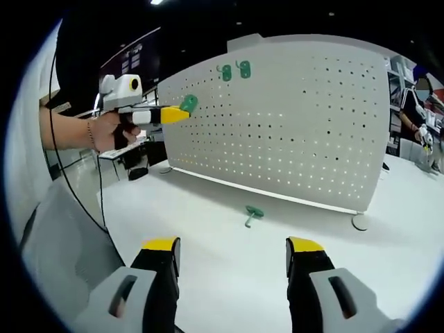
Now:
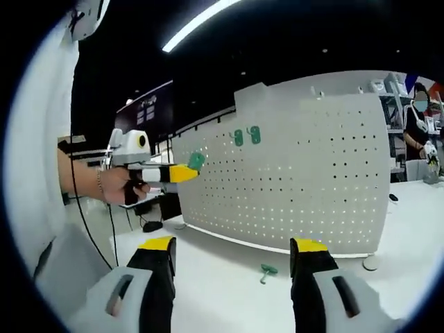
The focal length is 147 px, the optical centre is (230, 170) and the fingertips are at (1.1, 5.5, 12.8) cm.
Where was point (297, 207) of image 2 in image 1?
[286, 156]
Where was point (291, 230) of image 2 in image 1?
[279, 181]
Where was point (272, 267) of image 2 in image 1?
[257, 209]
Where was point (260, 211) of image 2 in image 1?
[247, 158]
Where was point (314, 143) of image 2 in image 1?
[309, 83]
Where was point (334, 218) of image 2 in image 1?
[325, 164]
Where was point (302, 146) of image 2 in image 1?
[296, 87]
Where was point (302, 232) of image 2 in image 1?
[289, 184]
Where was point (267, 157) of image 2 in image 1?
[257, 93]
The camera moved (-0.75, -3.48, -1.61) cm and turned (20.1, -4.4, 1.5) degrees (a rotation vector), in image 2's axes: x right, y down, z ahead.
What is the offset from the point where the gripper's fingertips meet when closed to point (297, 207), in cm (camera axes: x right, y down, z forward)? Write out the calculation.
Match in image 1: (286, 156)
Lens distortion: small
Corrected for the turn = (286, 156) rotated by (-20.1, 4.4, -1.5) degrees = (301, 207)
Shift in x = 301 - 297 = 4 px, too small to triangulate
Depth ~ 31.2 cm
Right of the camera ~ 15.6 cm
Down from the camera ~ 8.8 cm
From the fingertips = (right, down, depth) - fingertips = (15.6, 8.8, 31.2) - (1.1, 5.5, 12.8) = (14.5, 3.3, 18.4) cm
Between the fingers? no
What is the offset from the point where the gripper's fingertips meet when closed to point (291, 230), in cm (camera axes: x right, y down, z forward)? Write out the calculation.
Match in image 1: (279, 181)
Lens distortion: too large to triangulate
Depth ~ 32.3 cm
Right of the camera ~ 15.3 cm
Down from the camera ~ 15.1 cm
From the fingertips = (right, down, depth) - fingertips = (15.3, 15.1, 32.3) - (1.1, 5.5, 12.8) = (14.2, 9.6, 19.5) cm
Between the fingers? no
